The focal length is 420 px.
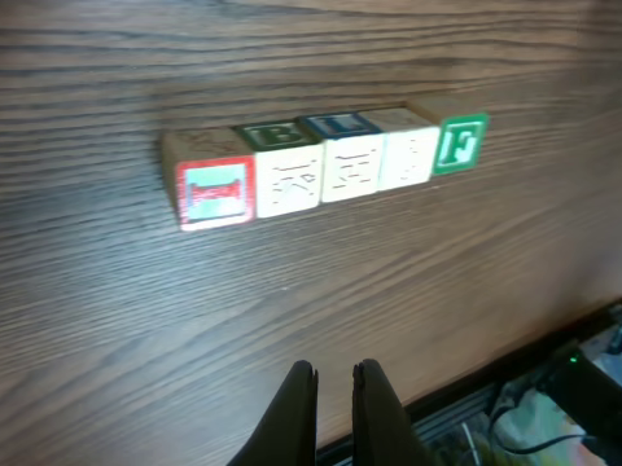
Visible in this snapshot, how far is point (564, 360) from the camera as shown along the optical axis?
456 mm

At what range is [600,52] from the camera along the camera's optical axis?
262 mm

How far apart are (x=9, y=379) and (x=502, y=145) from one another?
11.88 inches

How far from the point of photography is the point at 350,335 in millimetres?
307

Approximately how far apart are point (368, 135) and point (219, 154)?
6.4cm

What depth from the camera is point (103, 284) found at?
0.646 ft

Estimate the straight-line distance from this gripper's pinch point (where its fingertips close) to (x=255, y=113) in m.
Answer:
0.13

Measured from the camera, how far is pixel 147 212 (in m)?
0.19

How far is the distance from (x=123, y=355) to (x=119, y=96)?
0.14 m

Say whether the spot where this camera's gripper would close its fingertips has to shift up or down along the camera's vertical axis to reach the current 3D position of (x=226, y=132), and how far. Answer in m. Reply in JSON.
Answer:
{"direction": "up", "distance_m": 0.076}

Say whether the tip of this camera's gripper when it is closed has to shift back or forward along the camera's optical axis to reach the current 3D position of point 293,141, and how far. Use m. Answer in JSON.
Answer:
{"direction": "forward", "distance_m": 0.077}

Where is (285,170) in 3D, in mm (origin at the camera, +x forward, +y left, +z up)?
(171, 10, 25)

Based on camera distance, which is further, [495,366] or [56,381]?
[495,366]

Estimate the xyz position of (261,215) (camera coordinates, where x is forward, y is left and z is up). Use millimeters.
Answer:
(177, 21, 7)

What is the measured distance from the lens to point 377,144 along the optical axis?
185 mm

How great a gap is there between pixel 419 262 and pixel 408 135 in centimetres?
12.8

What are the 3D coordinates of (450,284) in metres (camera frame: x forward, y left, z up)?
(0.330, -0.111, -0.041)

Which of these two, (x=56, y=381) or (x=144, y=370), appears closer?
(x=56, y=381)

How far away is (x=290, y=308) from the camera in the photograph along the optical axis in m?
0.26

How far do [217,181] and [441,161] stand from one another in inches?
4.40

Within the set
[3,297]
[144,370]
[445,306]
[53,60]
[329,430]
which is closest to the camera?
[53,60]

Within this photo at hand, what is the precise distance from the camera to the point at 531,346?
0.48m

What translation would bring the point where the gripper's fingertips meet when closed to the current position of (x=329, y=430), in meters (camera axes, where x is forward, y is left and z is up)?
(0.277, -0.014, -0.142)

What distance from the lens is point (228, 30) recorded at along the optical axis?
0.16 metres

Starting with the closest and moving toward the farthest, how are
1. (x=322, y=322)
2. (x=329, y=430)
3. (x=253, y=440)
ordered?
(x=253, y=440) < (x=322, y=322) < (x=329, y=430)

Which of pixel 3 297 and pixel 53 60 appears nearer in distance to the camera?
pixel 53 60

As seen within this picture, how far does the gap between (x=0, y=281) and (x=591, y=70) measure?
350 mm
